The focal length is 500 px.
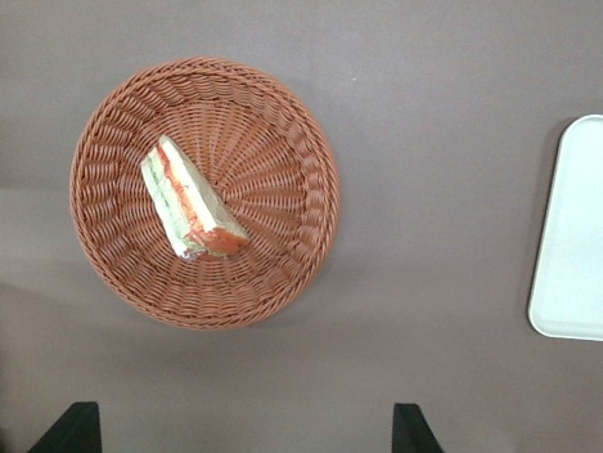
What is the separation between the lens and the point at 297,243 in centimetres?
57.6

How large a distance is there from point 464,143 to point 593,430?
0.411 meters

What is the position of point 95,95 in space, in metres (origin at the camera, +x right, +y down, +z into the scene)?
(-0.236, -0.150, 0.572)

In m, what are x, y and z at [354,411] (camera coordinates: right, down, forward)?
(0.068, 0.238, 0.634)

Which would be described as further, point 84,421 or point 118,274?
point 118,274

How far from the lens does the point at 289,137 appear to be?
56.0cm

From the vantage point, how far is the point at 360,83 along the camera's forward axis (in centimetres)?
57.3

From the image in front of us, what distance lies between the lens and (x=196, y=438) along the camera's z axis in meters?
0.637

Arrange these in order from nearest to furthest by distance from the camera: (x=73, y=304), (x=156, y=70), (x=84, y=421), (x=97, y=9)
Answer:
(x=84, y=421) < (x=156, y=70) < (x=97, y=9) < (x=73, y=304)

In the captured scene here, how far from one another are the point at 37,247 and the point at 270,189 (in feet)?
0.967

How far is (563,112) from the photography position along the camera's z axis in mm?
580

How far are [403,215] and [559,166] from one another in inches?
7.36

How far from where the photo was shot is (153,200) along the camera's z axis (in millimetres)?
518

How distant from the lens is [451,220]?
1.962 feet

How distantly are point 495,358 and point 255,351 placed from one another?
0.993 ft

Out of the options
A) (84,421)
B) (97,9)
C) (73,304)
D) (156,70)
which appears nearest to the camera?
(84,421)

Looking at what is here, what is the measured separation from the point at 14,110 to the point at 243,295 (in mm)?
341

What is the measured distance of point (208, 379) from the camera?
2.051 feet

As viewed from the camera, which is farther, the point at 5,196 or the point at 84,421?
the point at 5,196

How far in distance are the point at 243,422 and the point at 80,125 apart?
41.8 centimetres

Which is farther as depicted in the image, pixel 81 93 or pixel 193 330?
pixel 193 330

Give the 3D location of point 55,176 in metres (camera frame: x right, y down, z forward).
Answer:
(-0.291, -0.059, 0.585)

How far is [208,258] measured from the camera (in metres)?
0.590
